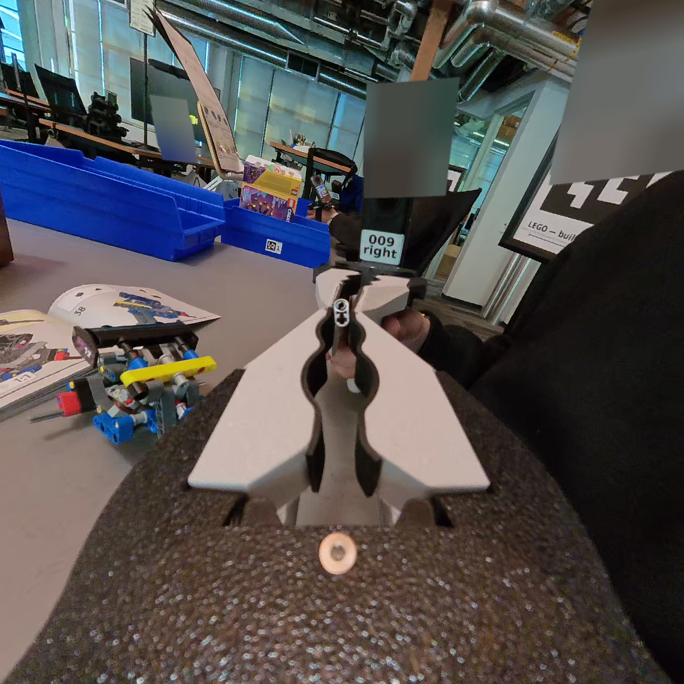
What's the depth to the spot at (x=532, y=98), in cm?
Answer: 338.0 cm
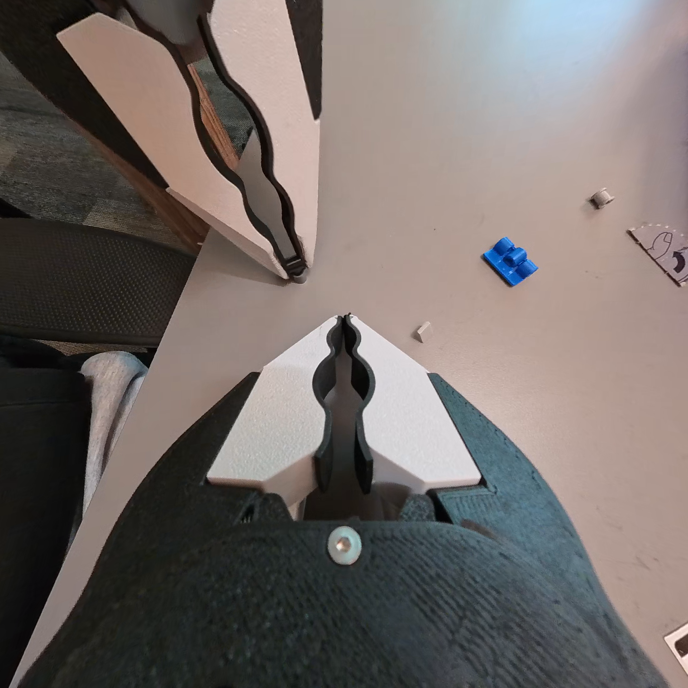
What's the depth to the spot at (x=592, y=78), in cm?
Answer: 18.7 cm
